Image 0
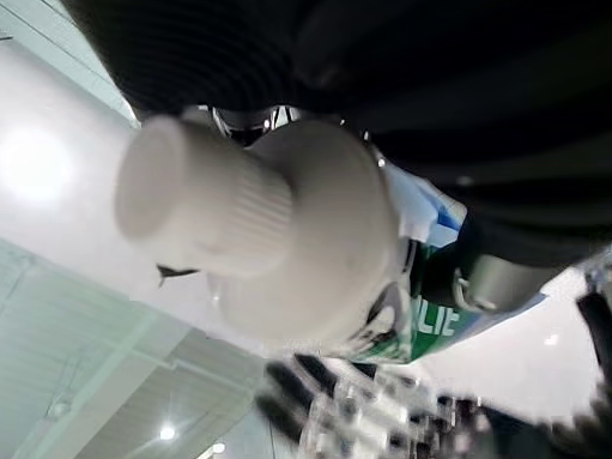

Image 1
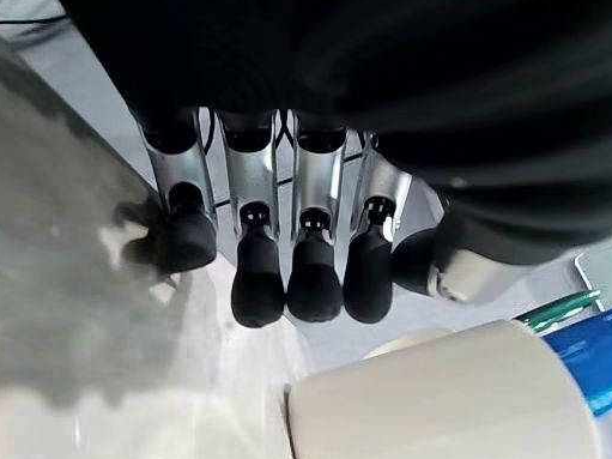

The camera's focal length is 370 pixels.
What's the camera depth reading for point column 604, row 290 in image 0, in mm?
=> 135 millimeters
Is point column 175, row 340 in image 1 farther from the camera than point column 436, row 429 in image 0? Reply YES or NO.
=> NO
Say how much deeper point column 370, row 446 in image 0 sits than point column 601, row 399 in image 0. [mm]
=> 30 millimeters
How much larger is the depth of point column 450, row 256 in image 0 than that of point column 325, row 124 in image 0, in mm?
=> 20 millimeters
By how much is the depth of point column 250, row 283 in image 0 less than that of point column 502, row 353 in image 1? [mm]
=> 110 millimeters
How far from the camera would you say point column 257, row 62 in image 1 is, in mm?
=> 68 millimeters
